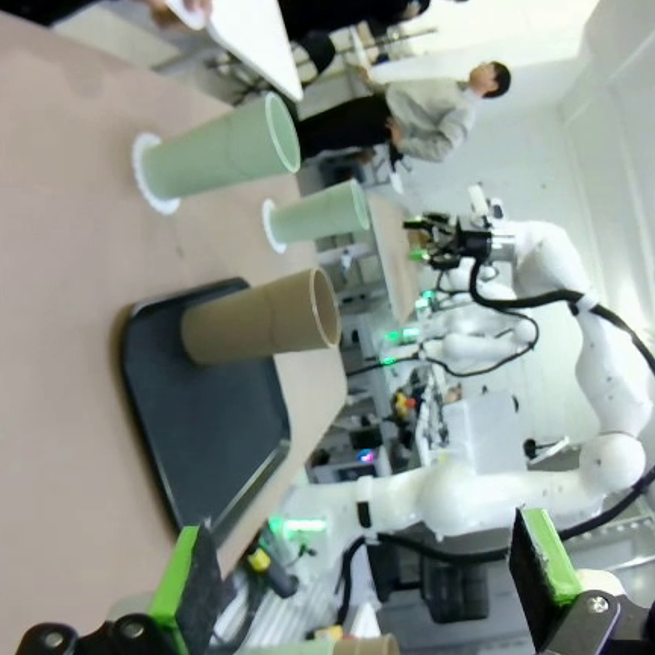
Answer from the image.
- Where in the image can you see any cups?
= [261, 317]
